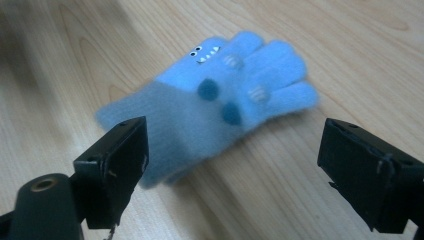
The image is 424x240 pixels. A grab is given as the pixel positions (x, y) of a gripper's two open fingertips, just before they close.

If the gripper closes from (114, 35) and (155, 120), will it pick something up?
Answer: No

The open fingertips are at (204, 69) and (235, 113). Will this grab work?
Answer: No

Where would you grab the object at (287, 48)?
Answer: [[184, 50], [245, 149]]

